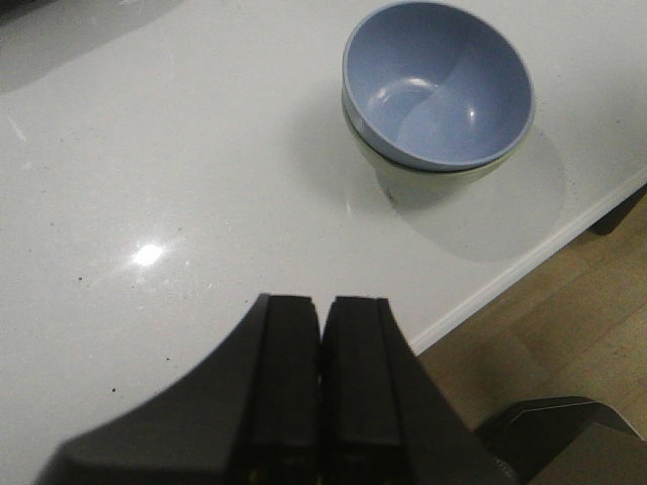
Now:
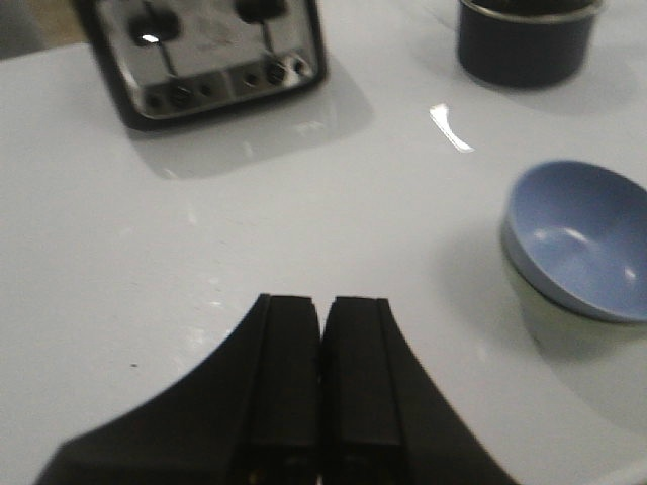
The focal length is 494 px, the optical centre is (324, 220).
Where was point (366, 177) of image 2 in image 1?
[198, 51]
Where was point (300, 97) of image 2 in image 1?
out of view
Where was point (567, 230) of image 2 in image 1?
[409, 80]
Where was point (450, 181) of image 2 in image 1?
[291, 41]
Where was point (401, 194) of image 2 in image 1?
[241, 66]
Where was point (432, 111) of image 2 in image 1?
out of view
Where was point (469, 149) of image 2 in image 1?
out of view
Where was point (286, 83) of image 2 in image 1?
out of view
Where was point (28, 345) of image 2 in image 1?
out of view
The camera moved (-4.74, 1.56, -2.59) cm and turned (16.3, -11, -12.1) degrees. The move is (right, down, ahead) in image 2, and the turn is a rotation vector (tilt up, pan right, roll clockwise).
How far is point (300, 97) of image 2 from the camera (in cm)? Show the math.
Same point in image 1: out of view, so can't triangulate
Estimated depth ≈ 64.0 cm
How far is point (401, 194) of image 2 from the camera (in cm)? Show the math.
Same point in image 1: (241, 66)
Lens distortion: small
With the camera's turn undone = (241, 66) rotated by (-16.3, 11, 12.1) degrees = (356, 208)
Disparity in x = 356 - 401 = -45 px
Pixels from centre = 356 - 324 = 32 px
Depth = (focal length · move right - pixels from centre · move ahead) / disparity = (494 · (-4.74) - 32 · (-2.59)) / (-45) = (-2341.56 - (-82.88)) / (-45) = -2258.68 / (-45) = 50.2 cm
